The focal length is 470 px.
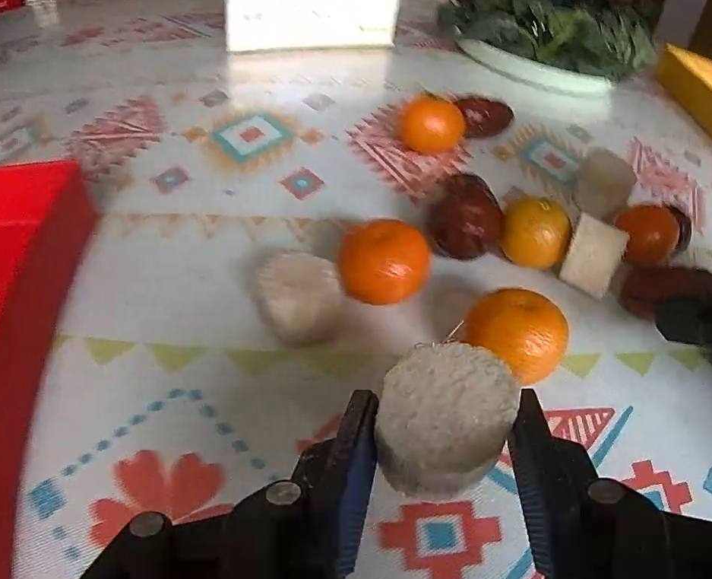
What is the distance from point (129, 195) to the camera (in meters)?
0.22

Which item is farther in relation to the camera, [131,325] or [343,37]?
[343,37]

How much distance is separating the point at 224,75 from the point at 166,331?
0.730 feet

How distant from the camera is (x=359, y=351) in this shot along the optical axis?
17.1 cm

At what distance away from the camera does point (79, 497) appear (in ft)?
0.41

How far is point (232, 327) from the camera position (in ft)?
0.57

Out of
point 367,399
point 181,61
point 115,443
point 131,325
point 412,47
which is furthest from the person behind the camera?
point 412,47

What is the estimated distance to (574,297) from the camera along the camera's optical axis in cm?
19.3

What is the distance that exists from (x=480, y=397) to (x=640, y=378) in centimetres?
10.5

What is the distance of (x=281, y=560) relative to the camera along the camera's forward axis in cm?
6.7

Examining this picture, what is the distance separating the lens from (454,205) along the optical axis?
7.26 inches

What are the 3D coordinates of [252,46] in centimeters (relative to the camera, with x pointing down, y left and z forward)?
(-18.9, 8.9, 33.0)

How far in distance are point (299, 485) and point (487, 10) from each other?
41.4 cm

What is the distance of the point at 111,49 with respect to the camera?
353 mm

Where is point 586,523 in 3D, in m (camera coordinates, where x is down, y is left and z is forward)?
(0.044, -0.040, 0.070)

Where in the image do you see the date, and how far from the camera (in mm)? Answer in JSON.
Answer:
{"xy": [663, 286], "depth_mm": 168}

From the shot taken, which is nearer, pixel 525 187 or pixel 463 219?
pixel 463 219

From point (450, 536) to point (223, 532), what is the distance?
81mm
